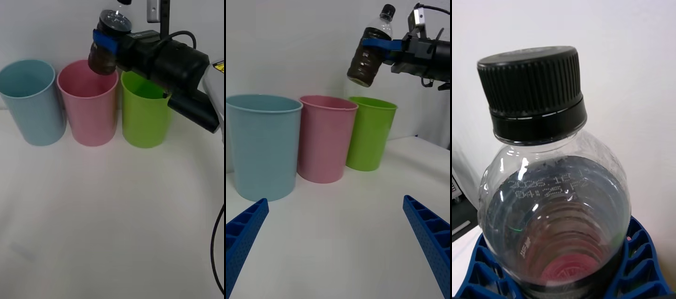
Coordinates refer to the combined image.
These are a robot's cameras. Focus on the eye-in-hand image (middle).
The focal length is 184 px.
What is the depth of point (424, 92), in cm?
95.2
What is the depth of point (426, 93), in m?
0.972
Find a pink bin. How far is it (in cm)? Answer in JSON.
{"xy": [326, 140], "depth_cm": 45.4}
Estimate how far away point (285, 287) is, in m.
0.261
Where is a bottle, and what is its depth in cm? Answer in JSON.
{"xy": [368, 56], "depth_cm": 36.5}
